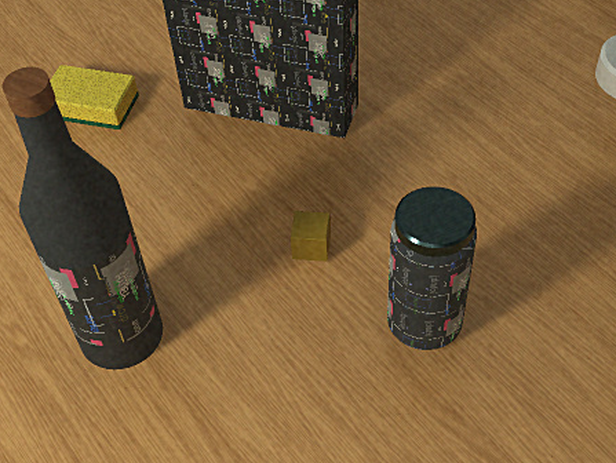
quick check: pixel (x=397, y=120) or the bottle located at (x=81, y=233) closer to cam?
[A] pixel (x=397, y=120) [B] the bottle located at (x=81, y=233)
Answer: B
Roughly how far is the block located at (x=310, y=236) from the bottle located at (x=81, y=233) in the actual scene?
[A] 21.0 inches [B] 2.1 inches [C] 9.8 inches [D] 4.6 inches
Answer: C
Depth estimate for the sponge located at (x=94, y=95), please.
[A] 38.7 inches [B] 82.0 inches
Answer: A
